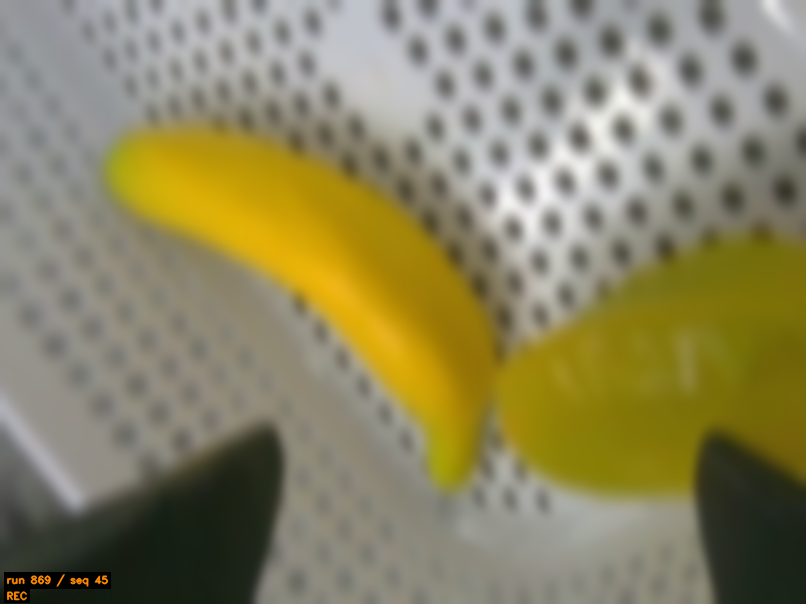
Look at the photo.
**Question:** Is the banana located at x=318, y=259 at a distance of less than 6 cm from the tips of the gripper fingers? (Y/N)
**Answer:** N

